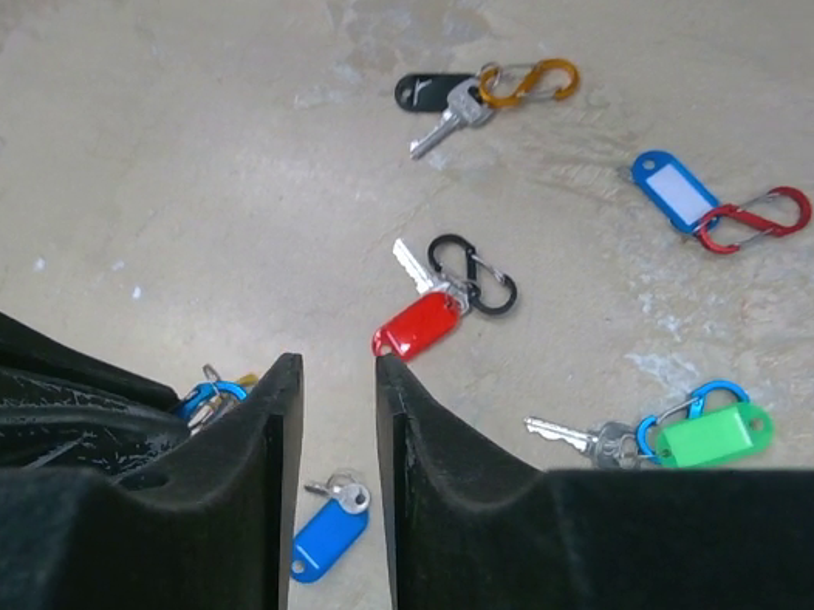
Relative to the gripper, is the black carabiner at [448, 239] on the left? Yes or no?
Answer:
No.
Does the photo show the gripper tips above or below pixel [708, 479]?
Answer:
Above.
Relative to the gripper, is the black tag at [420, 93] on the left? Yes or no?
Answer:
No.
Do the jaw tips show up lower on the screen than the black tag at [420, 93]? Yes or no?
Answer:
Yes.
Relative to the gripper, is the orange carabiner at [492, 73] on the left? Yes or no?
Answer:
No.
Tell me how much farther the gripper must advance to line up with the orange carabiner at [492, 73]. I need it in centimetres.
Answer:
21.4 cm.
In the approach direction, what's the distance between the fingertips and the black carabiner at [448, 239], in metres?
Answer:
0.137 m.
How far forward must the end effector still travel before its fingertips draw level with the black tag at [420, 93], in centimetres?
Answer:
21.5 cm.
